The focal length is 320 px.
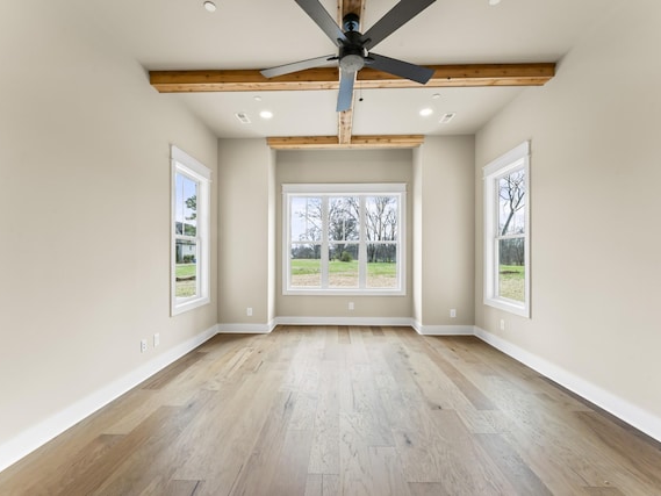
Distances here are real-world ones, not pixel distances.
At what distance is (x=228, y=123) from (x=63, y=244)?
270cm

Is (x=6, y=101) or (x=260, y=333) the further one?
(x=260, y=333)

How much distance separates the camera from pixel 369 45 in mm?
2247

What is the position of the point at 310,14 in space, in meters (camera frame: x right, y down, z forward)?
(-0.12, -1.41, 1.94)

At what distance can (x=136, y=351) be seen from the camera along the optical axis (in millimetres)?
2927

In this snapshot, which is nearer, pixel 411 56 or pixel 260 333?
pixel 411 56

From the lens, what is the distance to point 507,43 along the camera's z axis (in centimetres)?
270

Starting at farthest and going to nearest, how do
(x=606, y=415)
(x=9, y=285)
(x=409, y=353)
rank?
(x=409, y=353), (x=606, y=415), (x=9, y=285)

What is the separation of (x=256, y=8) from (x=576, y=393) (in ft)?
12.9

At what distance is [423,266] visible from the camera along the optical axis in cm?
473

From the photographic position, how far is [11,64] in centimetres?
188

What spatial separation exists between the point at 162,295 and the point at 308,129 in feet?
9.19

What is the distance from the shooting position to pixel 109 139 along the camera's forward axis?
263 centimetres

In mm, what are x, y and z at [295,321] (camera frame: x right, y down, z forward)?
(-563, 1196, 5272)

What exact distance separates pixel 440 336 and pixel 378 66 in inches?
143

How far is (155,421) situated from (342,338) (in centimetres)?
258

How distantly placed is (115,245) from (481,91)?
12.6 ft

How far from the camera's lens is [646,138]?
2091 mm

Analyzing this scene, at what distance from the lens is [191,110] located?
12.9 feet

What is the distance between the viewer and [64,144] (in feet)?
7.27

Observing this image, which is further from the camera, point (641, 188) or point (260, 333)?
point (260, 333)

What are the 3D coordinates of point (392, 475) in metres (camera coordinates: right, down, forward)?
(0.33, 1.20, 1.69)

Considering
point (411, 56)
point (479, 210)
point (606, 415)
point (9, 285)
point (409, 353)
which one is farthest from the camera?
point (479, 210)
